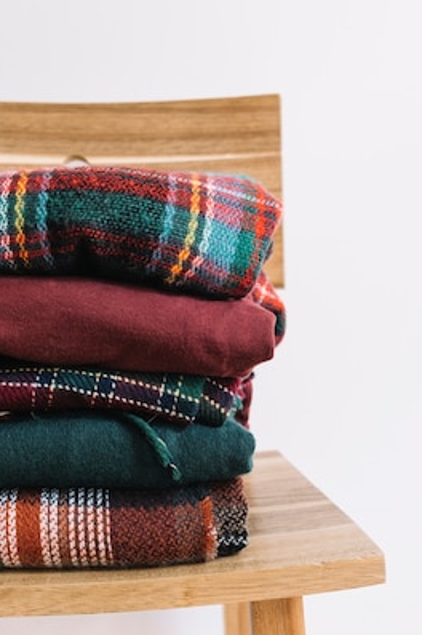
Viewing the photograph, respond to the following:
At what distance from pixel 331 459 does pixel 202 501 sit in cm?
57

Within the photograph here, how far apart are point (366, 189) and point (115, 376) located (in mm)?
617

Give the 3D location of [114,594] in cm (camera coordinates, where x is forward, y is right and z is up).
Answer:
(38, -5, -13)

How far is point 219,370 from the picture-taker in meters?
0.43

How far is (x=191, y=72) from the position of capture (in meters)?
0.98

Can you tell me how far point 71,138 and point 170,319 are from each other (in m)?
0.44

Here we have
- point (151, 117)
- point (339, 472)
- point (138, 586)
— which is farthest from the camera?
point (339, 472)

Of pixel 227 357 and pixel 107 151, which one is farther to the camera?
pixel 107 151

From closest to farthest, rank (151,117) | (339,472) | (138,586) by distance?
(138,586) < (151,117) < (339,472)

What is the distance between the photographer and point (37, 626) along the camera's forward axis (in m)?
0.97

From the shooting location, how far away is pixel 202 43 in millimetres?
973

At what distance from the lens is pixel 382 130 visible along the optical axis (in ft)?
3.15

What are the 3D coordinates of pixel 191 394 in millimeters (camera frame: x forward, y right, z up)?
(424, -11, -42)

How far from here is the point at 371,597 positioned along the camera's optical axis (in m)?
0.96

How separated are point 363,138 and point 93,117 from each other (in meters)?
0.35

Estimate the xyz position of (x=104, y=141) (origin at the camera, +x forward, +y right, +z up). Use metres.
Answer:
(0.80, -0.11, 0.18)

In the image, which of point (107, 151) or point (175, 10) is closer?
point (107, 151)

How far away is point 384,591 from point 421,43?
67 cm

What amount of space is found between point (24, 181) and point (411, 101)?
2.19 feet

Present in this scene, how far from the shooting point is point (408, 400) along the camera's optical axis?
3.13 ft

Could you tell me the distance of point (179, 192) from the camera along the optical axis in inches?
16.6

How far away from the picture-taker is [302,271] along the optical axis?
96 centimetres
